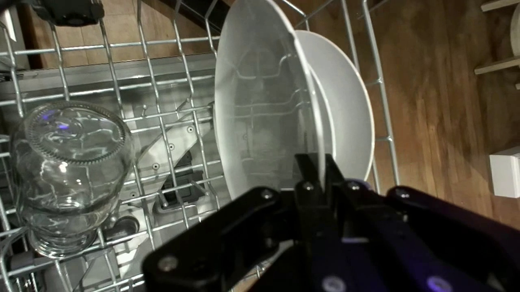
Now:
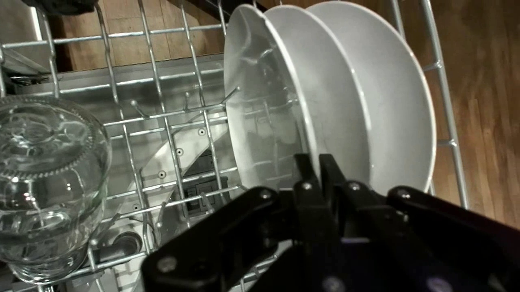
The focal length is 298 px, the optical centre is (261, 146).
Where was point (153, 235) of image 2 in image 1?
[148, 219]
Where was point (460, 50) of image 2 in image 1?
[409, 55]
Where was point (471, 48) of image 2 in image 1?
[419, 54]
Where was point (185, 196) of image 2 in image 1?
[177, 184]
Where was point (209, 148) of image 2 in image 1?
[197, 144]
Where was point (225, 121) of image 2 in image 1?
[210, 120]
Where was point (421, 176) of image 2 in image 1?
[365, 166]
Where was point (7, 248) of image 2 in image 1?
[50, 223]
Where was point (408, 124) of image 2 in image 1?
[356, 125]
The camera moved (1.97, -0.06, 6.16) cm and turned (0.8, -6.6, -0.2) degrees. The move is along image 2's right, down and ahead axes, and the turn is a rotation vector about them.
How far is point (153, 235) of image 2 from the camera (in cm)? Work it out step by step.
Same point in image 1: (148, 219)
Lens distortion: small
Without the rotation = (148, 219) rotated by (-0.8, 6.6, 0.2) degrees = (185, 220)
Shift in x = 185 − 153 = 32 px
Pixels from centre = 185 − 261 = -76 px
Depth = (focal length × move right − pixels from centre × move ahead) ÷ shift = (298 × 1.97 − (-76) × 6.16) ÷ 32 = (587.06 − (-468.16)) ÷ 32 = 1055.22 ÷ 32 = 33.0 cm
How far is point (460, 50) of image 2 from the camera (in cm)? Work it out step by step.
Same point in image 1: (409, 55)
Lens distortion: small
Without the rotation = (409, 55) rotated by (-0.8, 6.6, 0.2) degrees = (454, 54)
Shift in x = 454 − 460 = -6 px, too small to triangulate
Estimated depth ≈ 113.0 cm
